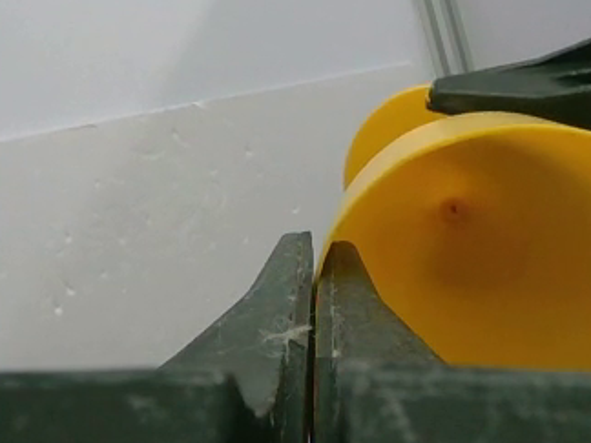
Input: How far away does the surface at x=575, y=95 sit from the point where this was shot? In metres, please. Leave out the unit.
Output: 0.182
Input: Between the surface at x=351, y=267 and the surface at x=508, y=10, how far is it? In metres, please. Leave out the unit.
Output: 0.637
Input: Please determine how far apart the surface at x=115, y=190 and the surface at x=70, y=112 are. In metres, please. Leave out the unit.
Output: 0.065
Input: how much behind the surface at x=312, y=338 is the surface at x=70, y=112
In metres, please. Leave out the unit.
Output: 0.421
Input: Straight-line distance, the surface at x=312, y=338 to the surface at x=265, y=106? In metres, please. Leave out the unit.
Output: 0.531
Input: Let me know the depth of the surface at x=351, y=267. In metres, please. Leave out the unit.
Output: 0.124
